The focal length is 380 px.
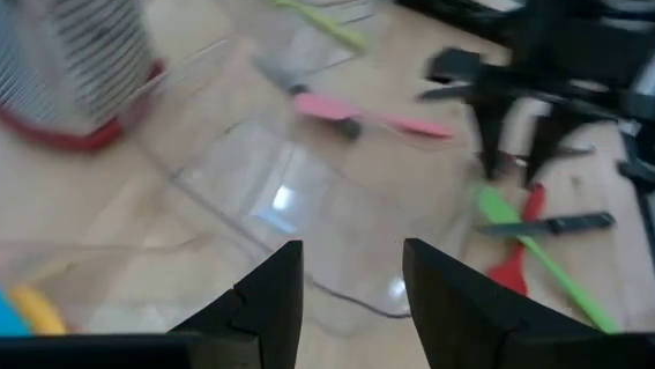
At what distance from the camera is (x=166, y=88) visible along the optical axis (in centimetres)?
41.7

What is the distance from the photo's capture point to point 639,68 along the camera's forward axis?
0.848 feet

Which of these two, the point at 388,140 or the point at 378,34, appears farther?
the point at 378,34

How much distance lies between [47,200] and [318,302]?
0.823 ft

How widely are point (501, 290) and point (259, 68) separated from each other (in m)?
0.446

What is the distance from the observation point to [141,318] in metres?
0.281

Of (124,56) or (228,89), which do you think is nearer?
(124,56)

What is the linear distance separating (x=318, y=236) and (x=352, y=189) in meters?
0.070

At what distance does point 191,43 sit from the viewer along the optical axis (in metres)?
0.468

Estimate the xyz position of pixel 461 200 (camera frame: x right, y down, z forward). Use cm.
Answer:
(14.9, 1.8, 42.2)

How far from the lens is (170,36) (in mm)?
466

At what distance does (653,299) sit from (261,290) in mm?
498

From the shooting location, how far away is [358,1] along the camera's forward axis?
2.005 feet

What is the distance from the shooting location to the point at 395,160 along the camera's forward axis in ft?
1.426

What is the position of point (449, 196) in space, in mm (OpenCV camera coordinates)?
(137, 13, 423)

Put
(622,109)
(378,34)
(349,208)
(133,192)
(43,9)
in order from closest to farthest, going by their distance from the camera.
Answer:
1. (43,9)
2. (622,109)
3. (133,192)
4. (349,208)
5. (378,34)

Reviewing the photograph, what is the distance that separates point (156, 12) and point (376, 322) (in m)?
0.468

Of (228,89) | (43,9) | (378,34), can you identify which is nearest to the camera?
(43,9)

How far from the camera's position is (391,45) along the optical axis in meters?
0.564

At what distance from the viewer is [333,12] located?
57.7cm

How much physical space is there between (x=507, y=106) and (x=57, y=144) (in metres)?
0.395

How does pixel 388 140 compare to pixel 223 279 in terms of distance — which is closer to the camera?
pixel 223 279

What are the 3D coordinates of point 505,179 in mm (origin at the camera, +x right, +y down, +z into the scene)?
(214, -5, 456)
